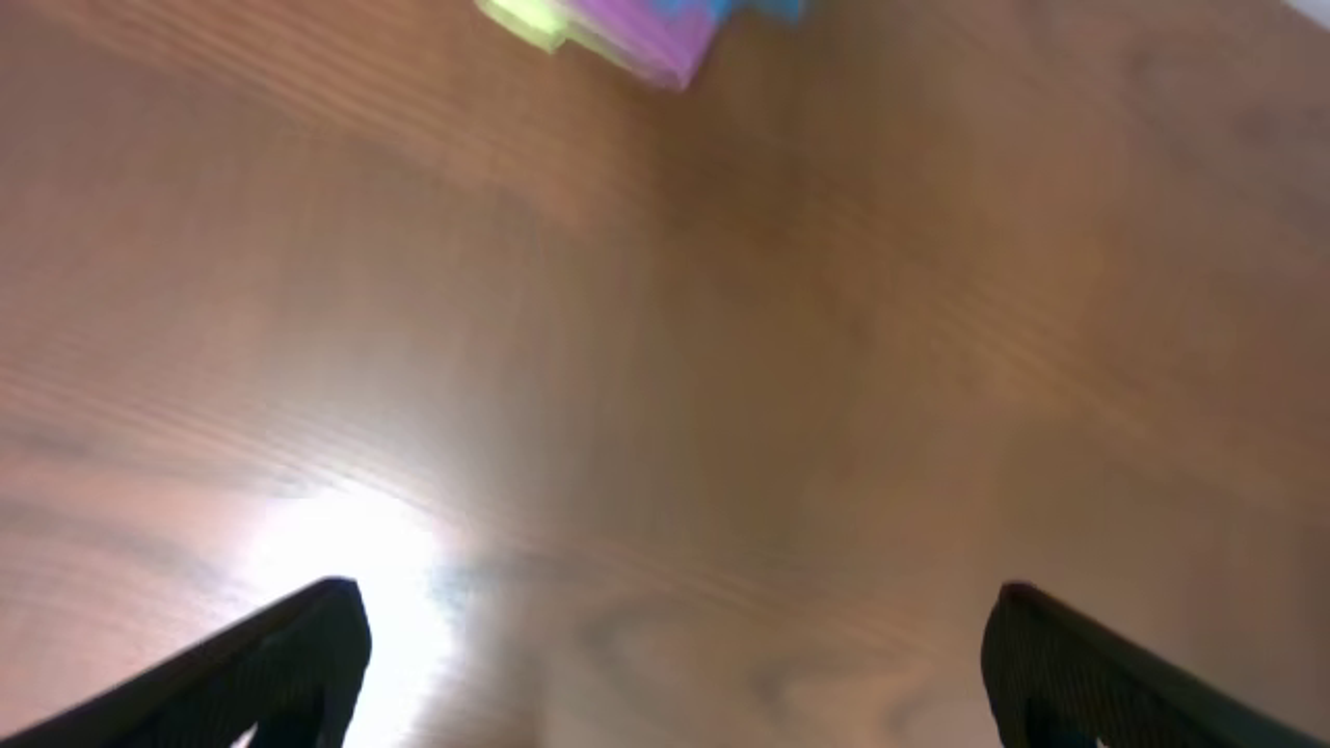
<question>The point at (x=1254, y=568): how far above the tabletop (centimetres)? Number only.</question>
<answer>0.0</answer>
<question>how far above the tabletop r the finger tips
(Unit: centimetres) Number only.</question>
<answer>29.3</answer>
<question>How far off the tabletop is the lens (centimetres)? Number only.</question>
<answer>38.4</answer>
